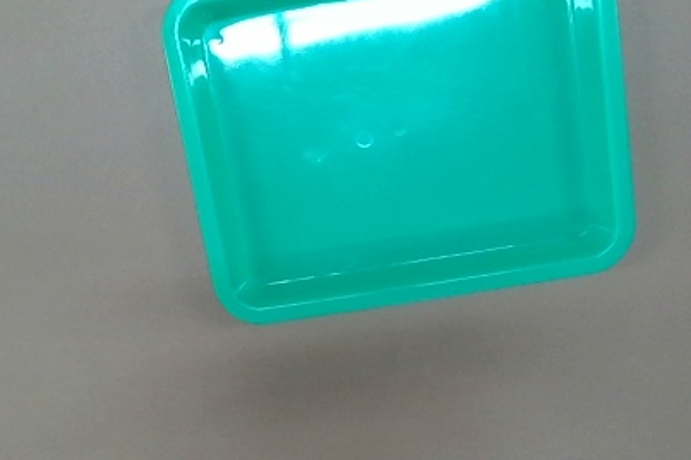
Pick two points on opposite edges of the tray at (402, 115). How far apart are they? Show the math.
Actual span ≈ 33.1 cm
Opposite edges: (187, 161), (623, 86)
Span in pixels = sqrt((623 - 187)^2 + (161 - 86)^2) = 442 px
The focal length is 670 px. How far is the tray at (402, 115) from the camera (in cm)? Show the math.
Depth = focal length * actual span / span in pixels = 670 * 33.1 / 442 = 50.2 cm
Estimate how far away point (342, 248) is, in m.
0.555
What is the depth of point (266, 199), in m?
0.547
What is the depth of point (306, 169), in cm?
54.2
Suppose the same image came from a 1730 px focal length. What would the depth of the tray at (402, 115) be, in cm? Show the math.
Depth = focal length * actual span / span in pixels = 1730 * 33.1 / 442 = 129.6 cm
